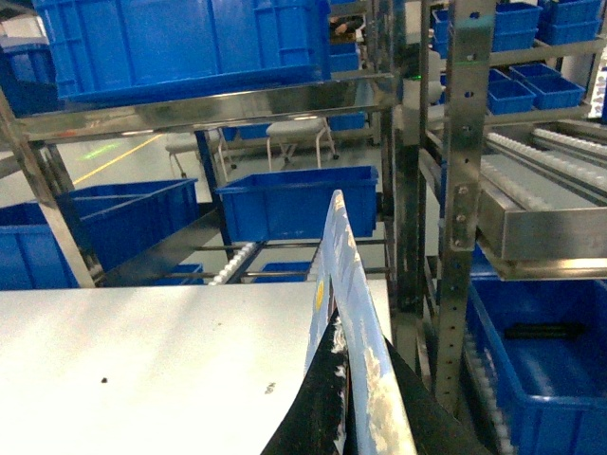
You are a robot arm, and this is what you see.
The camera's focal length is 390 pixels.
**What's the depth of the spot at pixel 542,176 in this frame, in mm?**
878

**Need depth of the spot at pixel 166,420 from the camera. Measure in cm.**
48.8

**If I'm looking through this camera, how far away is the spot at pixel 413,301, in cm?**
72.3

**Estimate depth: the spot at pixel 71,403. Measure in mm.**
534

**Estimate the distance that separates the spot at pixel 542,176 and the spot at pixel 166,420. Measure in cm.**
90.3

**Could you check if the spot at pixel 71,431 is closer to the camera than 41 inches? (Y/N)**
Y

